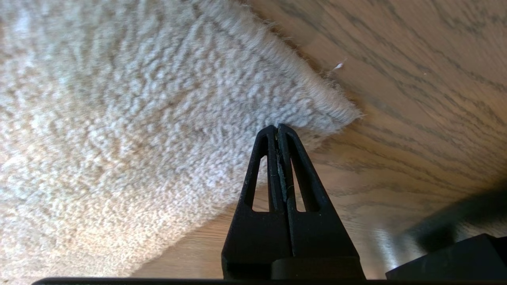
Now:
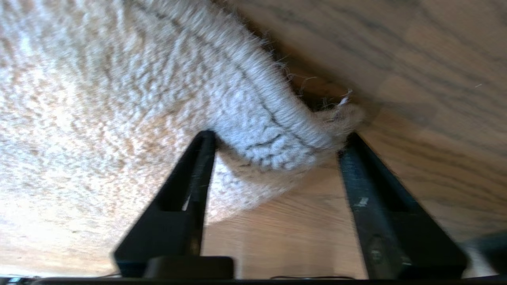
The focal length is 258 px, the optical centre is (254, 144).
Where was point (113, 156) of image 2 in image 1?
[93, 163]
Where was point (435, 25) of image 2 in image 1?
[396, 22]
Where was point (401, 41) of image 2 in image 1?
[373, 34]
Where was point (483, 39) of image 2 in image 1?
[428, 35]
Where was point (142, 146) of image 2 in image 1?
[130, 147]
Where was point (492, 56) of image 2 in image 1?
[433, 49]
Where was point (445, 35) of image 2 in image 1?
[403, 30]
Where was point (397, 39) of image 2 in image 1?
[370, 33]
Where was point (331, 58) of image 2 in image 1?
[319, 49]
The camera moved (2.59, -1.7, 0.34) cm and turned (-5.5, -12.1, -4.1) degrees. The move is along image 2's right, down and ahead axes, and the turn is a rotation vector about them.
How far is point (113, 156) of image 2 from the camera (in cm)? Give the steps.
Match in image 1: (93, 163)
Lens distortion: small
Corrected for the turn = (93, 163) rotated by (5.5, 12.1, 4.1) degrees = (161, 129)
Parallax in x = 161 - 113 = 48 px
Pixels from centre = 161 - 254 = -93 px
Depth = (focal length × move right - pixels from centre × move ahead) / parallax = (258 × 2.59 - (-93) × 0.34) / 48 = (668.22 - (-31.62)) / 48 = 699.84 / 48 = 14.6 cm
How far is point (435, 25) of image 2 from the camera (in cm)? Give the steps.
Match in image 1: (396, 22)
Lens distortion: small
Corrected for the turn = (396, 22) rotated by (5.5, 12.1, 4.1) degrees = (501, -19)
Parallax in x = 501 - 435 = 66 px
Pixels from centre = 501 - 254 = 247 px
Depth = (focal length × move right - pixels from centre × move ahead) / parallax = (258 × 2.59 - 247 × 0.34) / 66 = (668.22 - 83.98) / 66 = 584.24 / 66 = 8.9 cm
